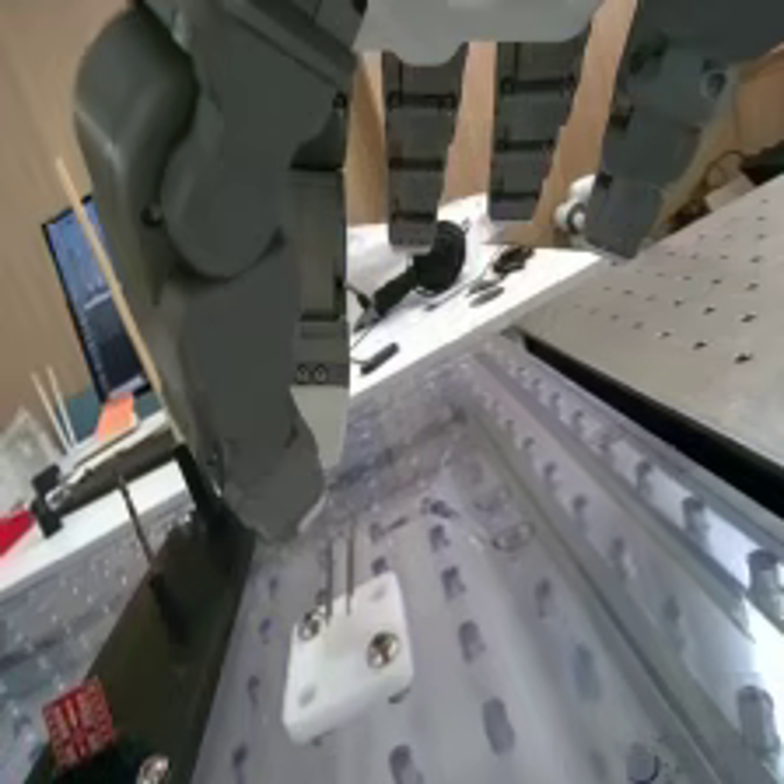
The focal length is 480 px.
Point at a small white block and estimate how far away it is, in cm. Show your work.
Location: (334, 680)
Endpoints: (285, 690), (408, 624)
Apparent size = sqrt((408 - 285)^2 + (690 - 624)^2) = 140 px
Real size ≈ 4.1 cm
Depth = focal length * real size / apparent size = 480 * 4.1 / 140 = 14.1 cm
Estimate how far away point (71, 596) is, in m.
0.314
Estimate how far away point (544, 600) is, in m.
0.143
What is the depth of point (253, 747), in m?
0.145
